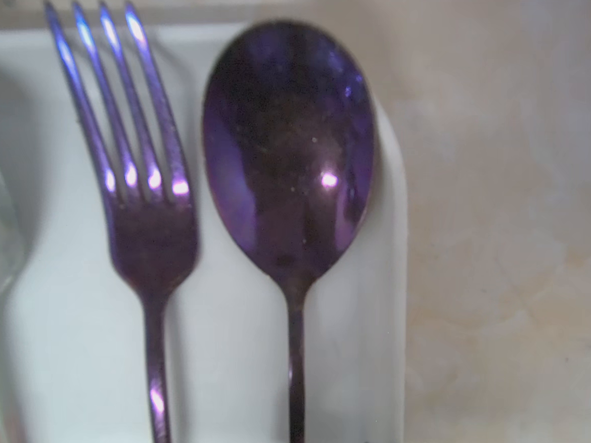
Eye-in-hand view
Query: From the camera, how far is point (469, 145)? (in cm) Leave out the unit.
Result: 8.3
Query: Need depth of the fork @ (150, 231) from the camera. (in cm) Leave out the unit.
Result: 8.7
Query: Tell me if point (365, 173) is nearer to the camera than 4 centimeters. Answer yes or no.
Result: no
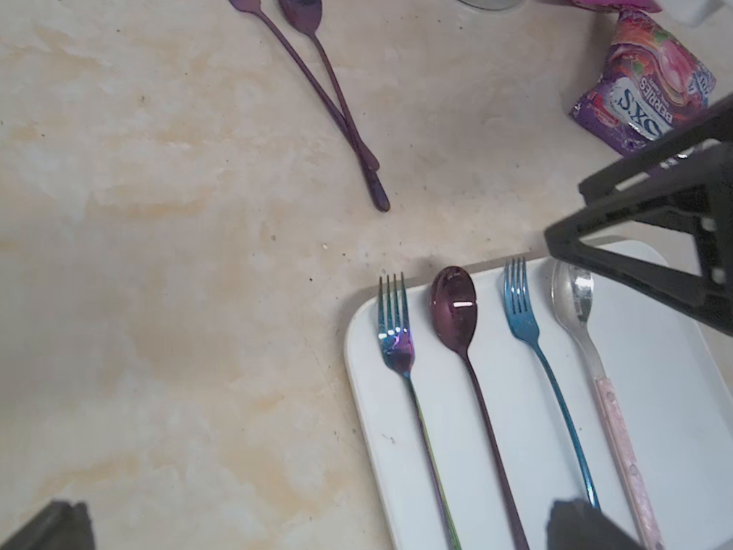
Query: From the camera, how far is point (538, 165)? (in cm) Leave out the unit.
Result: 43.2
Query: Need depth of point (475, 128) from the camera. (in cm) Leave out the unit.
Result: 41.4
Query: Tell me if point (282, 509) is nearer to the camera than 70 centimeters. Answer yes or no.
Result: yes
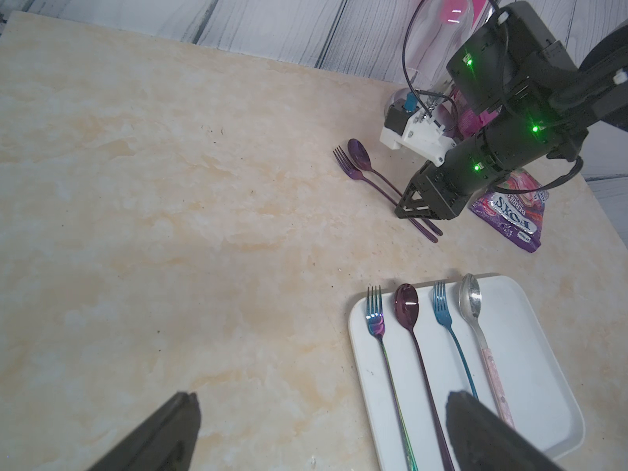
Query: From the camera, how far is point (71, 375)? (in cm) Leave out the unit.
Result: 21.8
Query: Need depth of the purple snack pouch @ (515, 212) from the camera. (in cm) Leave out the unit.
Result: 46.6
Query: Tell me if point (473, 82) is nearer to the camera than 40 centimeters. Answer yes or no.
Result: yes
